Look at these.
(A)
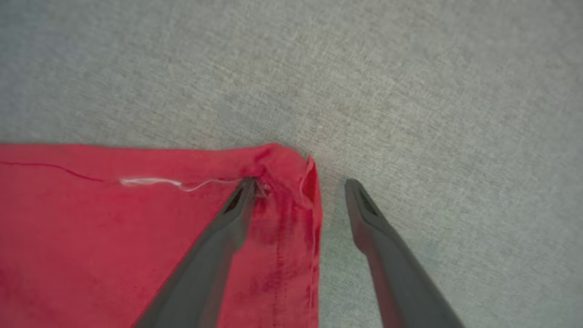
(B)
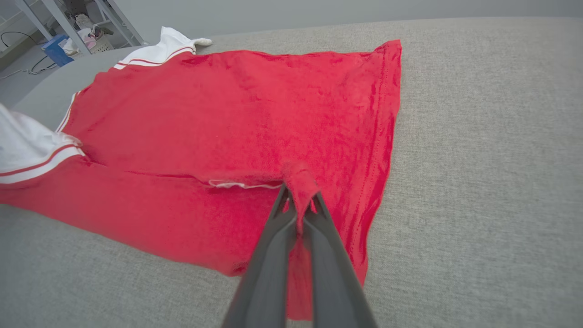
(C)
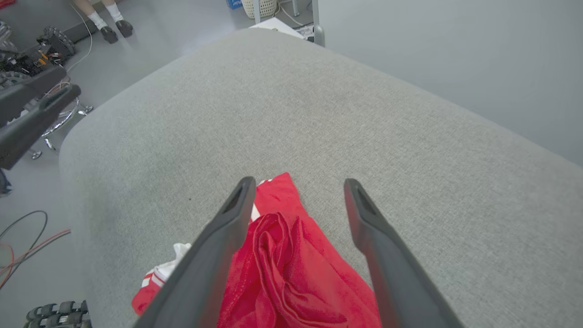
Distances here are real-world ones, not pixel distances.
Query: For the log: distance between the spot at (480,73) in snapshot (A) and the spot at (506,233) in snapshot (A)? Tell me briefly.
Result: About 87 millimeters, straight-line.
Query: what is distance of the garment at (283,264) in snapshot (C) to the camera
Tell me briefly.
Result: It's about 166 millimeters away.
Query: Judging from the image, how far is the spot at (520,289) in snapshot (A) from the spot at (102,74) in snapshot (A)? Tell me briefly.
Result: Around 252 millimeters.
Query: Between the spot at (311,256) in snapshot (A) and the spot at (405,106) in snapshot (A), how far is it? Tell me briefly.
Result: Straight line: 87 millimeters.
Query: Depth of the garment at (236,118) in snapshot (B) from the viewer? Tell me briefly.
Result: Approximately 225 millimeters.
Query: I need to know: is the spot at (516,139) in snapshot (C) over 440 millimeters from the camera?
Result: no
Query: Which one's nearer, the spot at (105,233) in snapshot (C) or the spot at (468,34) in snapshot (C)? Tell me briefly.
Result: Looks like the spot at (105,233) in snapshot (C).
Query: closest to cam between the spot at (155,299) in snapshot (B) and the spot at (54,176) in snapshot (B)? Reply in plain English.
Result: The spot at (155,299) in snapshot (B), by the look of it.
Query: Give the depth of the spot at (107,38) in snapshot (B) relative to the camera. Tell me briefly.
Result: 1351 millimeters or so.
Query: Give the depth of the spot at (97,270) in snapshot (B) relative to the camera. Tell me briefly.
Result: About 182 millimeters from the camera.
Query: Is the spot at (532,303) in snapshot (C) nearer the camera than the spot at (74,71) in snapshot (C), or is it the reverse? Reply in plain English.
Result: The spot at (532,303) in snapshot (C), by the look of it.
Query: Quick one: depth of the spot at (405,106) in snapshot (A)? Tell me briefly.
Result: 107 millimeters or so.
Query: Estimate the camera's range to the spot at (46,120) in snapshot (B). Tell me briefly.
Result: It's roughly 339 millimeters from the lens.
